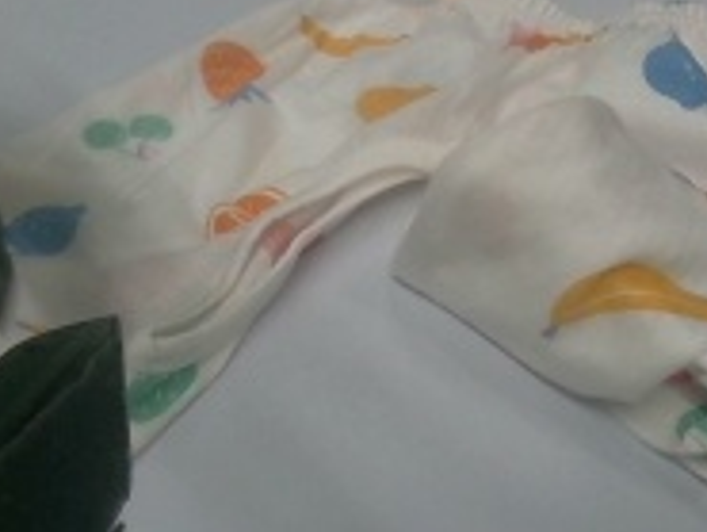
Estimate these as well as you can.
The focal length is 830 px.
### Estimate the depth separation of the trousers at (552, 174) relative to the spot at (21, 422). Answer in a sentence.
The front-to-back separation from the spot at (21, 422) back to the trousers at (552, 174) is 13.6 centimetres.

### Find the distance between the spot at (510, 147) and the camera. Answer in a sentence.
As far as I can tell, the spot at (510, 147) is 20.9 centimetres from the camera.

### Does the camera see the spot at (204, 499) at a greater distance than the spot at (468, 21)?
no

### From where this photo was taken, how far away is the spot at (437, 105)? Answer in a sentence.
The estimated depth of the spot at (437, 105) from the camera is 28.3 centimetres.

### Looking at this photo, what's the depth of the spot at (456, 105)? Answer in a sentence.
Relative to the camera, the spot at (456, 105) sits at a depth of 28.0 centimetres.

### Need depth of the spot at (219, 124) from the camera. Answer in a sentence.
The estimated depth of the spot at (219, 124) from the camera is 30.4 centimetres.

